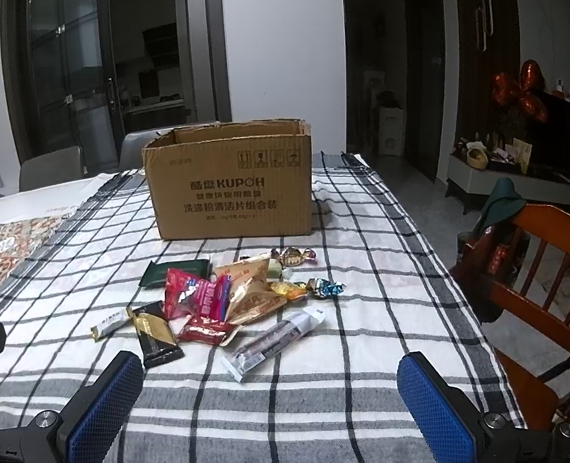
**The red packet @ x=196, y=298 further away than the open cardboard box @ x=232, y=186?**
No

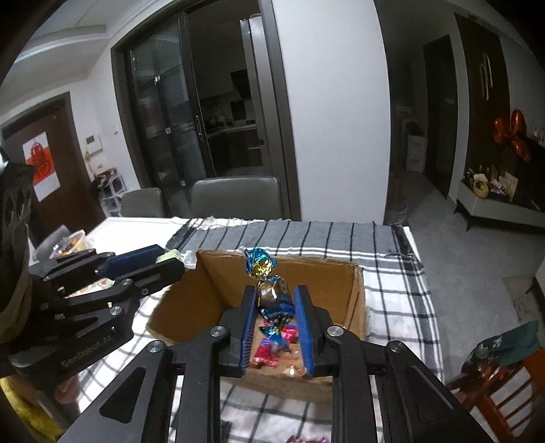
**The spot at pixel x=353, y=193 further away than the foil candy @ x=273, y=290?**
Yes

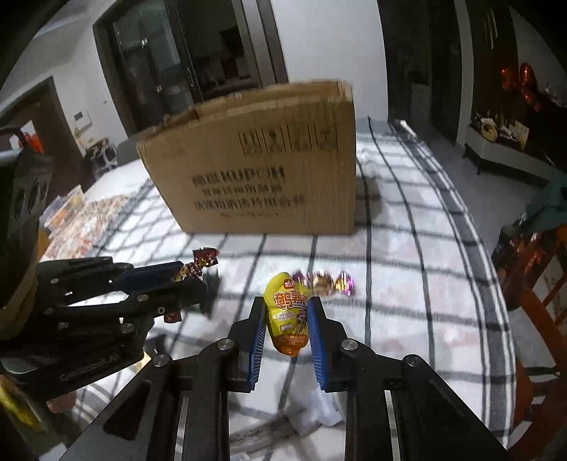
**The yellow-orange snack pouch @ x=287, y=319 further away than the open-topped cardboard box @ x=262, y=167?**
No

